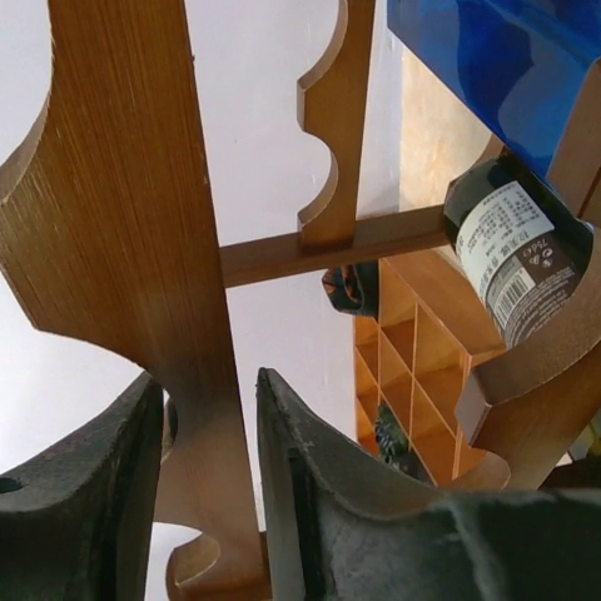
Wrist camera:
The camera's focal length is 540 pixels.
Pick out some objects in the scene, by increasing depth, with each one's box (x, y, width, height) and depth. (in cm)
dark glass wine bottle: [443, 154, 149, 193], 25.8 cm
wooden wine rack: [354, 249, 151, 236], 49.6 cm

